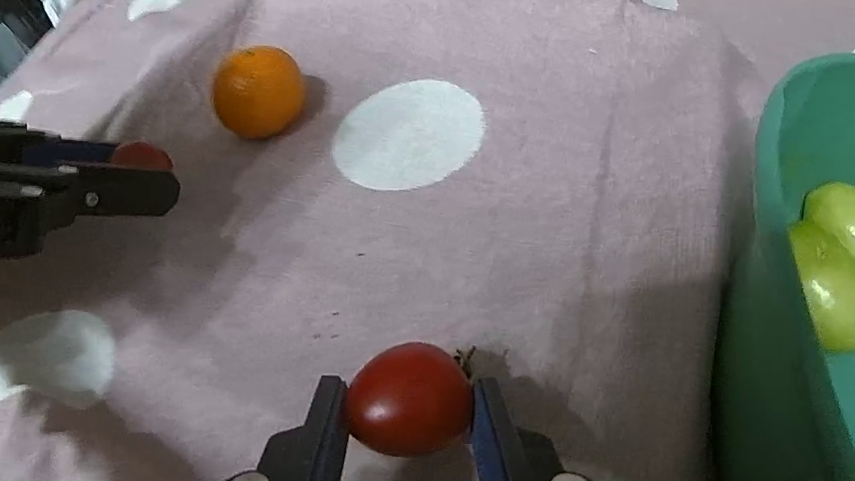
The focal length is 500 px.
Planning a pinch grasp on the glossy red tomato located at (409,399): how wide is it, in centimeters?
I'd say 2.9cm.

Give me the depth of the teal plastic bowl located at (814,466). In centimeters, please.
5.6cm from the camera.

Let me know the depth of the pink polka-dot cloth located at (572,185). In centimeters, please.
Maybe 17.5cm.

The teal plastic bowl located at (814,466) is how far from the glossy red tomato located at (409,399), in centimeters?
About 8.2cm.

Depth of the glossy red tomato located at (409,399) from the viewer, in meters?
Depth: 0.105m.

